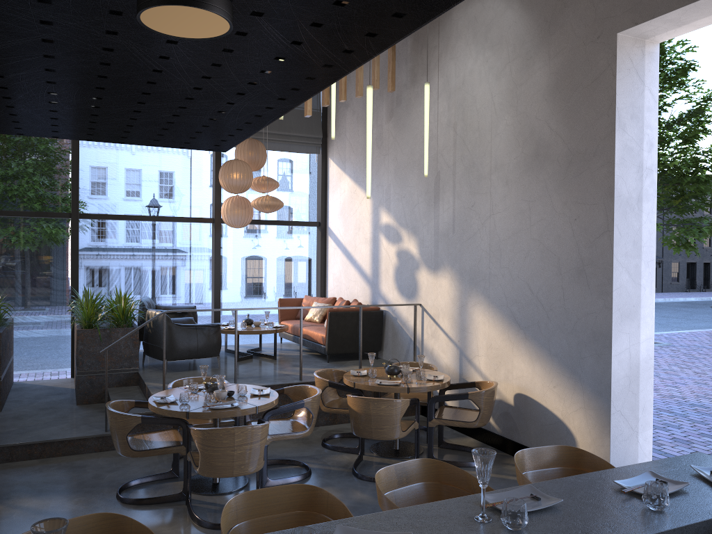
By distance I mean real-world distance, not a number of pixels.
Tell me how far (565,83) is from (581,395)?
2.78 meters

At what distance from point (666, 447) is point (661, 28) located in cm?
434

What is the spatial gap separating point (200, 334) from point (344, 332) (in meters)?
1.91

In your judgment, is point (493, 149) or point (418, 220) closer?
point (493, 149)

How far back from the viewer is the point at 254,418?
6825 mm

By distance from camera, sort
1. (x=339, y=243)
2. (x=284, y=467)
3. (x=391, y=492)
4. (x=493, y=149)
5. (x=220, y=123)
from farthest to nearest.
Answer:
(x=339, y=243), (x=493, y=149), (x=284, y=467), (x=391, y=492), (x=220, y=123)

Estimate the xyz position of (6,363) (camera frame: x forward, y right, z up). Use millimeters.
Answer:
(7590, -4301, -1194)

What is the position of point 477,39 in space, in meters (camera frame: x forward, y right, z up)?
(6.74, 1.33, 2.49)

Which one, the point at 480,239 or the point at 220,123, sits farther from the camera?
the point at 480,239

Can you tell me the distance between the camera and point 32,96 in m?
1.30

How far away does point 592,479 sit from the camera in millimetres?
2439

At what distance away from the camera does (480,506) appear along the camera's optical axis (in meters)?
2.16

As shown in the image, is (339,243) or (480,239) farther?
(339,243)

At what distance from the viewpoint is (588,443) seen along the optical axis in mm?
5291

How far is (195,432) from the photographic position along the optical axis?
4413mm

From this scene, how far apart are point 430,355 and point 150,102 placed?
6.54m

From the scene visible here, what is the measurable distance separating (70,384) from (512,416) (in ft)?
19.7

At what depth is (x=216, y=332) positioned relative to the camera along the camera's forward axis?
25.5 ft

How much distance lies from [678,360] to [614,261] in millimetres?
8868

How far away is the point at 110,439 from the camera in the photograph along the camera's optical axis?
6195 millimetres

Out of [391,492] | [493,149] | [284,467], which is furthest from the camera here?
[493,149]

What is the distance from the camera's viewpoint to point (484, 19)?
6623 millimetres

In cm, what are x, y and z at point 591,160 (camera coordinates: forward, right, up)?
(527, 201, 91)
